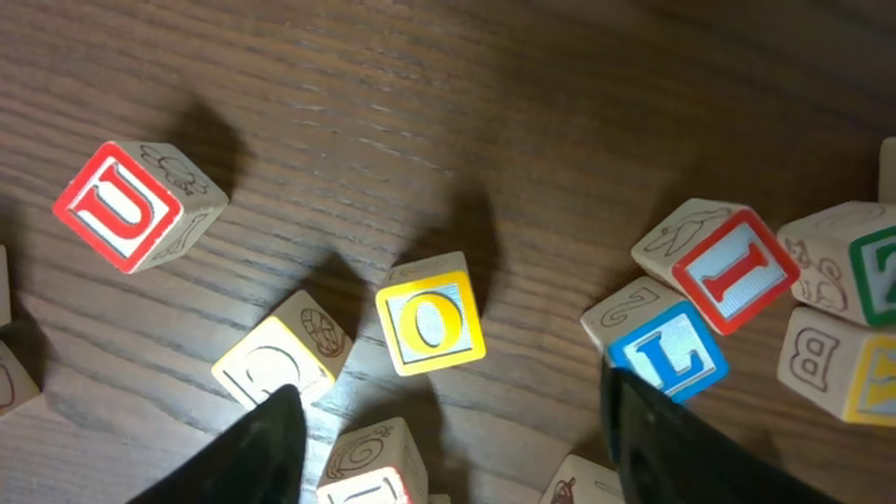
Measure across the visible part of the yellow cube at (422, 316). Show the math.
Physical span ≈ 3.0 cm
Edges: (383, 326), (475, 303)
Span in pixels = √((475 − 383)² + (326 − 303)²) = 95 px
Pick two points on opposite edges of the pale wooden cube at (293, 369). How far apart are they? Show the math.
Physical span ≈ 3.0 cm
Edges: (256, 328), (318, 397)
Span in pixels = √((318 − 256)² + (397 − 328)²) = 93 px
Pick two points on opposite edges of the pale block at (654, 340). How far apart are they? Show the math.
Physical span ≈ 4.1 cm
Edges: (621, 290), (691, 395)
Span in pixels = √((691 − 621)² + (395 − 290)²) = 126 px
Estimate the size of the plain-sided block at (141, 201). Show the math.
Physical span ≈ 4.1 cm
Edges: (98, 251), (183, 154)
Span in pixels = √((183 − 98)² + (251 − 154)²) = 129 px
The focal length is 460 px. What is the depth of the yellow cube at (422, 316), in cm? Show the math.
Distance from the camera = focal length × physical span / span in pixels = 460 × 3.0 / 95 = 14.5 cm
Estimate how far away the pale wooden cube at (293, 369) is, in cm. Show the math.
Distance from the camera = focal length × physical span / span in pixels = 460 × 3.0 / 93 = 14.8 cm
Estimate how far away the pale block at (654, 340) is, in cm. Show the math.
Distance from the camera = focal length × physical span / span in pixels = 460 × 4.1 / 126 = 15.0 cm
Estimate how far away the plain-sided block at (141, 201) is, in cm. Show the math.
Distance from the camera = focal length × physical span / span in pixels = 460 × 4.1 / 129 = 14.6 cm
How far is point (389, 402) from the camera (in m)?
0.181
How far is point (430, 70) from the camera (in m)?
0.157
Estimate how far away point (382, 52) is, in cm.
15.6
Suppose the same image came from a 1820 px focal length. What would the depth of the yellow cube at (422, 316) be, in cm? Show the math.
Distance from the camera = focal length × physical span / span in pixels = 1820 × 3.0 / 95 = 57.5 cm
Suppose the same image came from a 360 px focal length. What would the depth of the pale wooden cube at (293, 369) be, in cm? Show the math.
Distance from the camera = focal length × physical span / span in pixels = 360 × 3.0 / 93 = 11.6 cm
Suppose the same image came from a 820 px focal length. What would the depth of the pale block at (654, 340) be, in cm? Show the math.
Distance from the camera = focal length × physical span / span in pixels = 820 × 4.1 / 126 = 26.7 cm
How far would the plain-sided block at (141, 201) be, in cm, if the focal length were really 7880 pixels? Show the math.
Distance from the camera = focal length × physical span / span in pixels = 7880 × 4.1 / 129 = 250.4 cm
